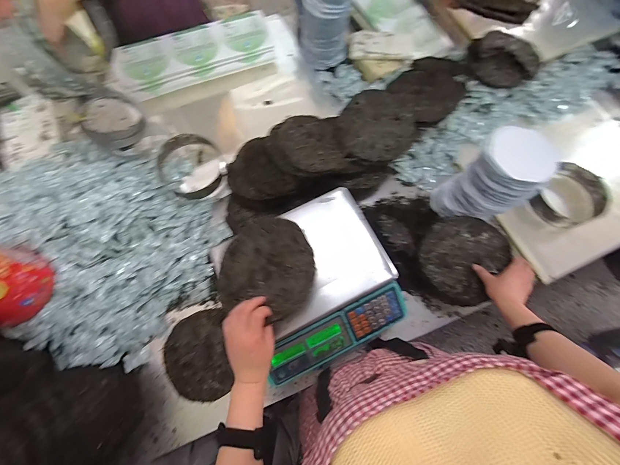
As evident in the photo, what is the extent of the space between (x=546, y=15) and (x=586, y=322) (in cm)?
132.9

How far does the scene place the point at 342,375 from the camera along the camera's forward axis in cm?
46.0

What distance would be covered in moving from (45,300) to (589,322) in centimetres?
203.3

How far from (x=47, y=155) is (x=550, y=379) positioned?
116.1cm

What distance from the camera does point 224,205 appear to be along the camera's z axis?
0.76 metres

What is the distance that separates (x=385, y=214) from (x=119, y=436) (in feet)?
2.60

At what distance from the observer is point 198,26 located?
2.814ft

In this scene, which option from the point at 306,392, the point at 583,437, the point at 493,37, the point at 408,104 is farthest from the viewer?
the point at 493,37

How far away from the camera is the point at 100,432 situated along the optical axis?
1.765 feet

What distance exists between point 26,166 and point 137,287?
0.50 meters

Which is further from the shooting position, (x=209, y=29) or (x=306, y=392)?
(x=209, y=29)

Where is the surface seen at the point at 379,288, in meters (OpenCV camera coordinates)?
(0.140, 0.113, 0.550)

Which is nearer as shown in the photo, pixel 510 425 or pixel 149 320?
pixel 510 425

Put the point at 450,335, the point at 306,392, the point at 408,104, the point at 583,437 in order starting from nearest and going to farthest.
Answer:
the point at 583,437
the point at 306,392
the point at 408,104
the point at 450,335

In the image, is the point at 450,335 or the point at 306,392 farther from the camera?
the point at 450,335

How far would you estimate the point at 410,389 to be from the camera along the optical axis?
24.6 centimetres

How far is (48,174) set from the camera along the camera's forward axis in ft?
2.43

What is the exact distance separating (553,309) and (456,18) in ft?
4.43

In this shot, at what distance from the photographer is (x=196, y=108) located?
915 mm

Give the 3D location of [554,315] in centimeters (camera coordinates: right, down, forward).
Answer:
(117.2, 39.5, 130.6)

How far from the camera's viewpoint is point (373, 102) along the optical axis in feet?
2.33

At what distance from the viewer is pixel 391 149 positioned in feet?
2.30

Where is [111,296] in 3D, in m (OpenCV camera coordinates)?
(-0.457, 0.147, 0.627)
